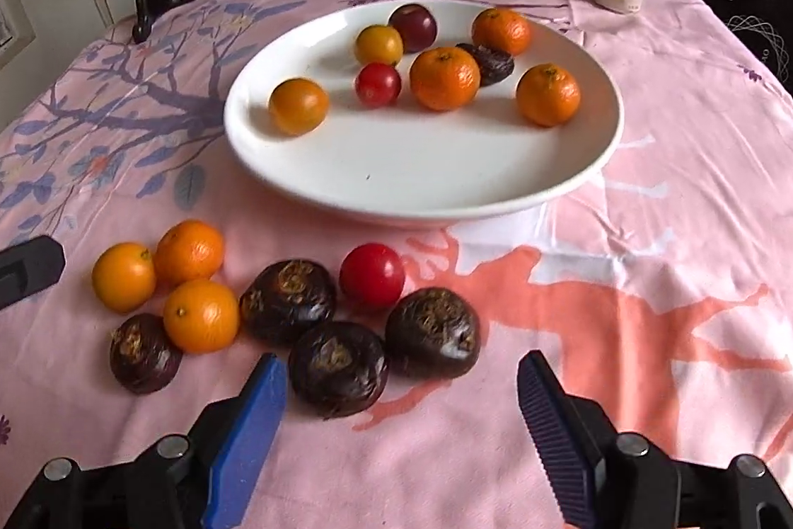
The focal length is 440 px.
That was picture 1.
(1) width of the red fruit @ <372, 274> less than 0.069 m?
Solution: Yes
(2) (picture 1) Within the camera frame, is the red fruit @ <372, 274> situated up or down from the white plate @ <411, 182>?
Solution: Down
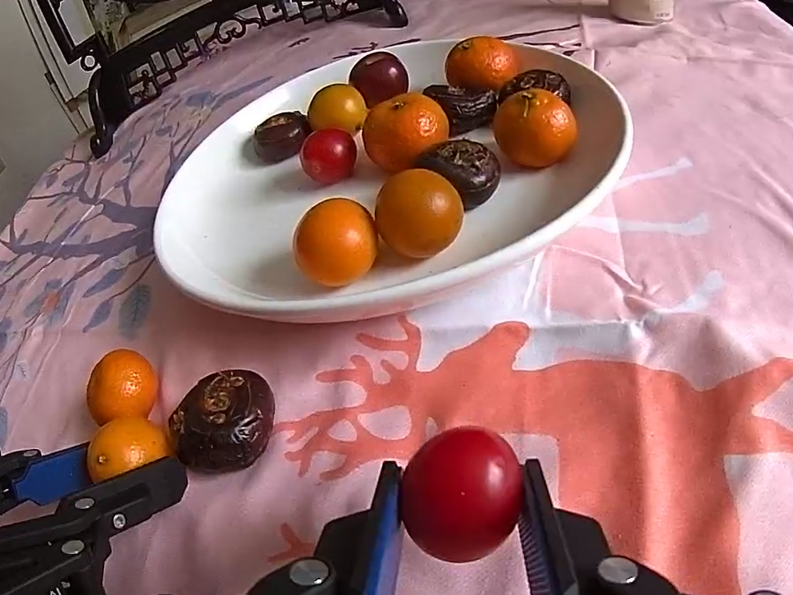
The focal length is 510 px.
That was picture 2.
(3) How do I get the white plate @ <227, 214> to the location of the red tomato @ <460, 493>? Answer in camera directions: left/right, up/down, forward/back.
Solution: Right: 0.136 m, then down: 0.108 m, then back: 0.158 m
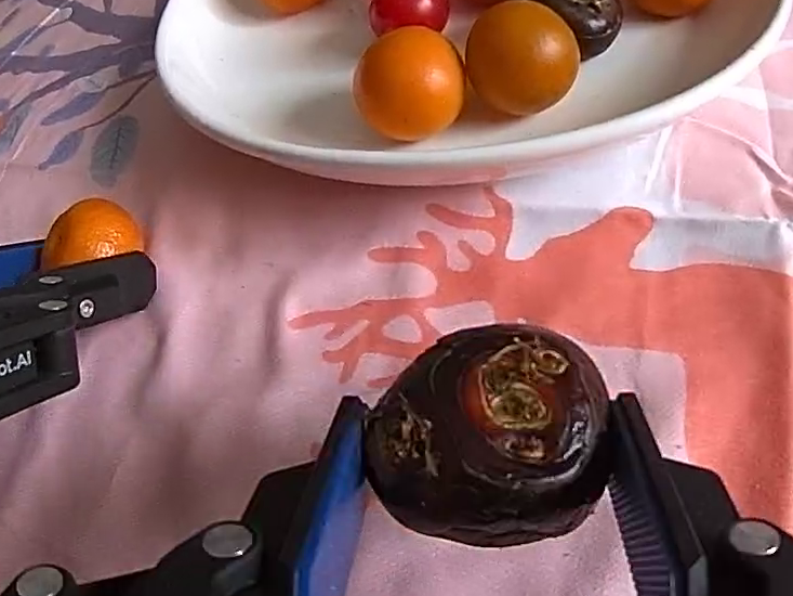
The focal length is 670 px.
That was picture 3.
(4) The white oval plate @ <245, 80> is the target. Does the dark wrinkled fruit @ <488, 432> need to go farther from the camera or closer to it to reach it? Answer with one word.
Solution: Farther
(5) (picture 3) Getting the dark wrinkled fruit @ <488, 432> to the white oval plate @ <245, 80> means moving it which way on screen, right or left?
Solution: Left
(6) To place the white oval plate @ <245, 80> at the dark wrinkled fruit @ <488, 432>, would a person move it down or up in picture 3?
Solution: Down
